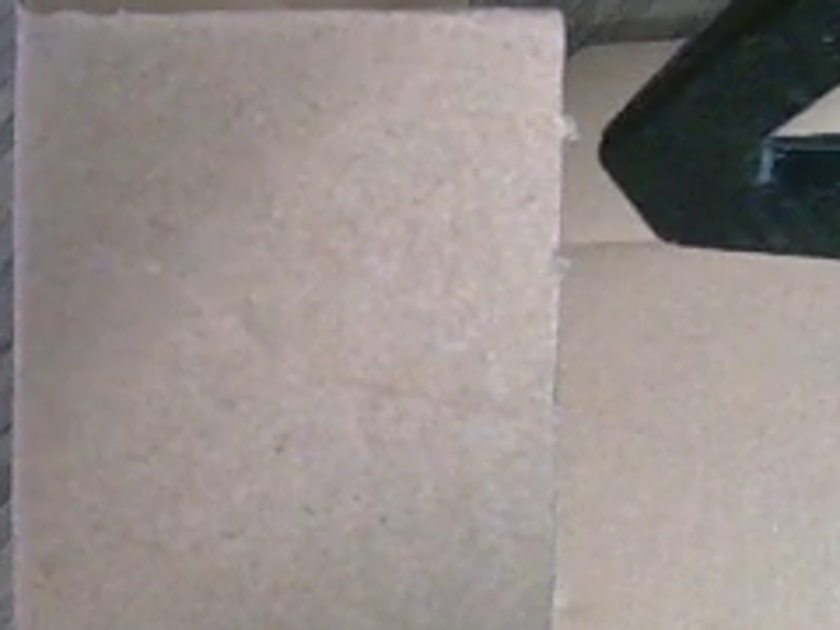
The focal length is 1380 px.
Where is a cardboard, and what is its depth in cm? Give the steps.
Position in the image: (288, 215)
Endpoints: (17, 592), (549, 597)
Span in the image = sqrt((549 - 17)^2 + (597 - 592)^2) = 532 px
Real span: about 2.9 cm
Depth = focal length * real span / span in the image = 1380 * 2.9 / 532 = 7.5 cm
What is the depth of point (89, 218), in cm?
7.4
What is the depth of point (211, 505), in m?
0.074
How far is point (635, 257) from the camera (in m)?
0.198
